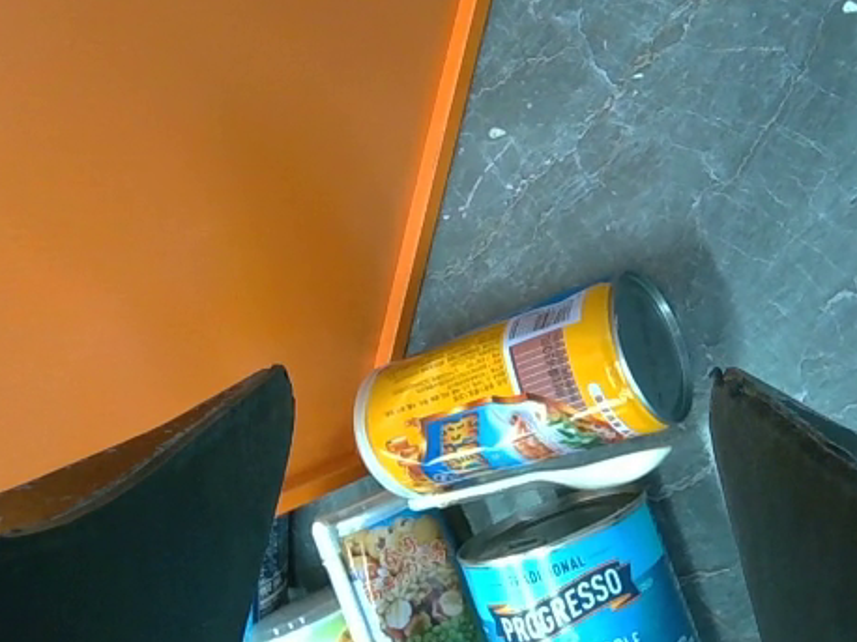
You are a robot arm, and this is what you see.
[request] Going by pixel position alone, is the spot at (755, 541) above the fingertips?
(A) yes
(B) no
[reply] (B)
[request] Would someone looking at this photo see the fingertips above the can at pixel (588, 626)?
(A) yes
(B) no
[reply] (A)
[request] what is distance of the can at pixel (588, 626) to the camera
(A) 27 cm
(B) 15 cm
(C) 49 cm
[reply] (A)
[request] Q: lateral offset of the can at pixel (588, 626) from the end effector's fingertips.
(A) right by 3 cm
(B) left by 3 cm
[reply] (A)
